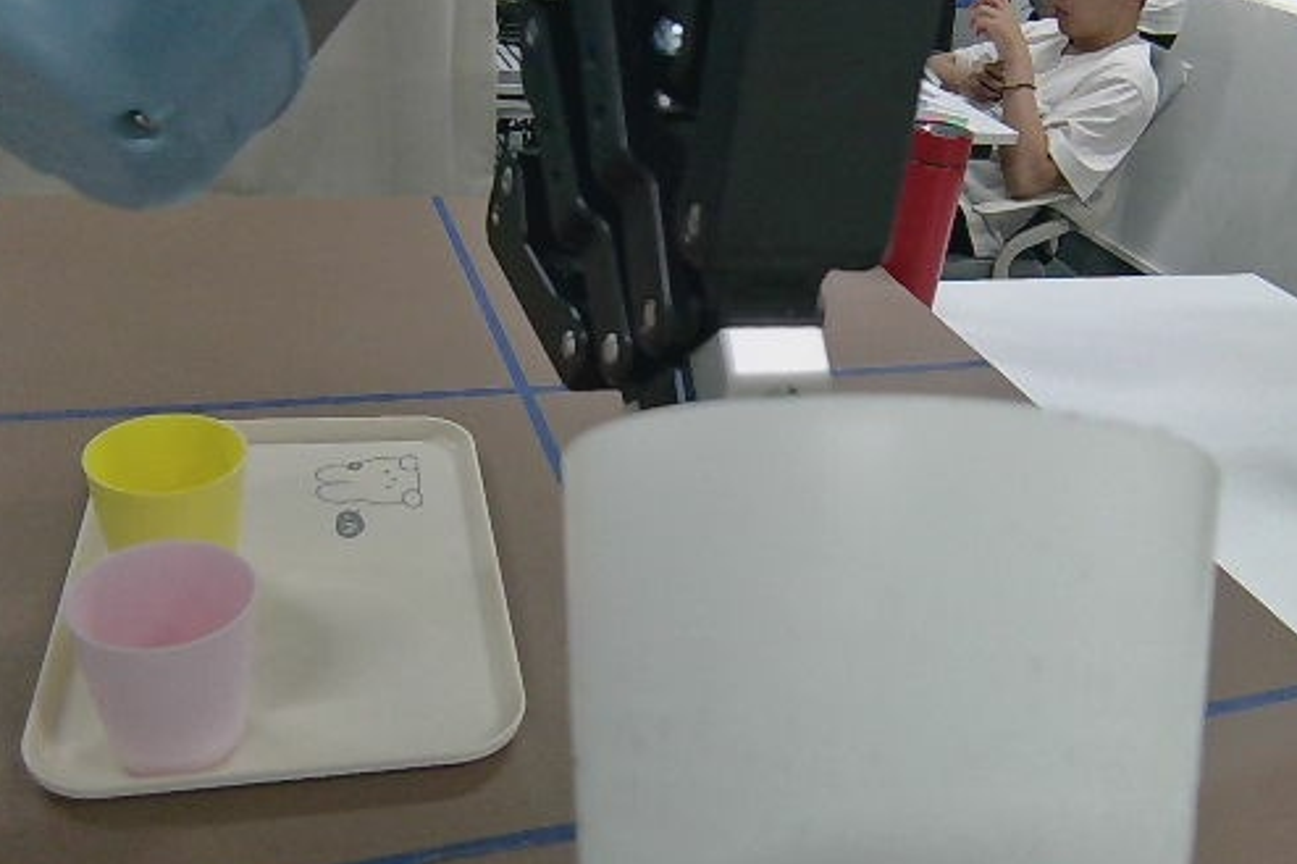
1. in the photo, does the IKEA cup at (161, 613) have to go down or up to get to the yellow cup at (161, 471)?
Up.
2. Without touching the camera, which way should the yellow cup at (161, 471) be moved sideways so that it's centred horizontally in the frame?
Right.
